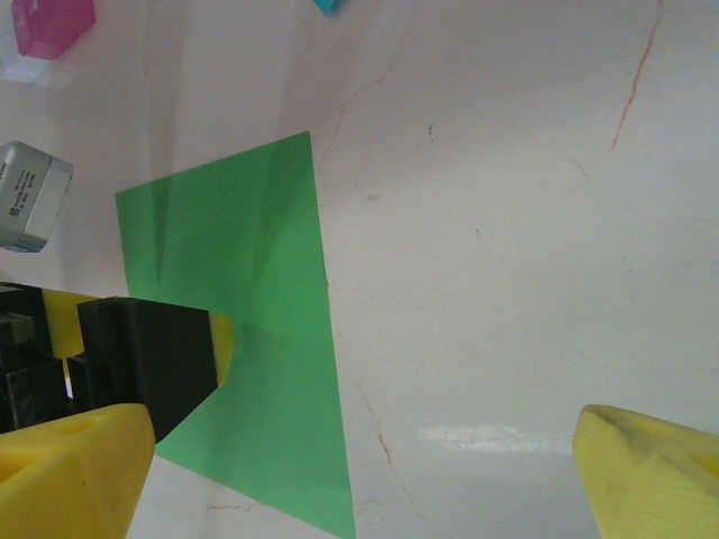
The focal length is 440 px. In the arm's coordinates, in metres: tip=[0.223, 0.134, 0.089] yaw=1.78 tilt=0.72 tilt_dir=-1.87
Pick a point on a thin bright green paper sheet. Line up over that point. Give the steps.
Thin bright green paper sheet: pixel (220, 236)
Where the gripper would land: (496, 341)
Gap right in the image ≈ -0.157 m
Gap up in the image ≈ 0.030 m
Image right, in the arm's axes = (cos(yaw), sin(yaw)) = (cos(1.78), sin(1.78)) = (-0.208, 0.978)
Image up, in the arm's axes = (-sin(yaw), cos(yaw)) = (-0.978, -0.208)
Move = gap right × image right + gap up × image up = -0.157 × (-0.208, 0.978) + 0.030 × (-0.978, -0.208) = (0.003, -0.160) m
Goal = tip + move = (0.223, 0.134) + (0.003, -0.160) = (0.226, -0.026) m
Length of the move = √(0.003² + (-0.160)²) = 0.160 m
Lined up to begin with (within 0.02 m)? 0.160 ≥ 0.02, so no
